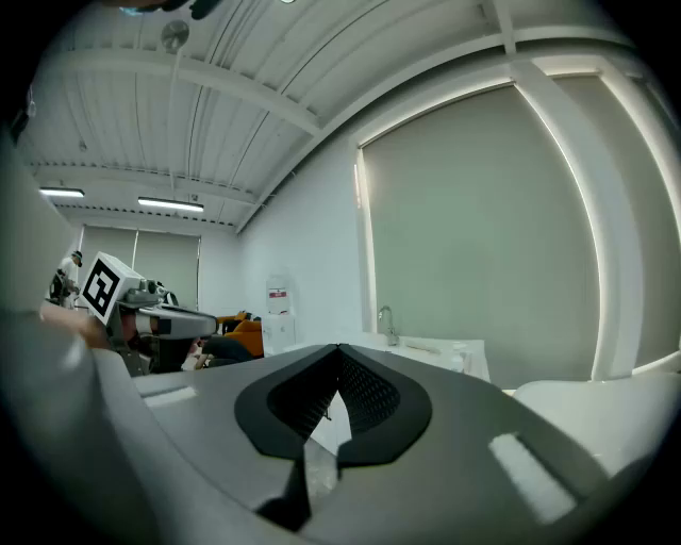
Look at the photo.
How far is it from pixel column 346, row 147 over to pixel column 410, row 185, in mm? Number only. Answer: 790
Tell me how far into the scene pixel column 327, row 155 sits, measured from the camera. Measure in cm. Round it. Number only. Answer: 159
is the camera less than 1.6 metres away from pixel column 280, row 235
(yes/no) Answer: no
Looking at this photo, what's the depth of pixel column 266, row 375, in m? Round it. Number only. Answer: 0.06
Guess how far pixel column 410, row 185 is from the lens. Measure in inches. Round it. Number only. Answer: 43
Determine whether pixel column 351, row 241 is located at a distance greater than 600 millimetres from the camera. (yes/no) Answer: yes
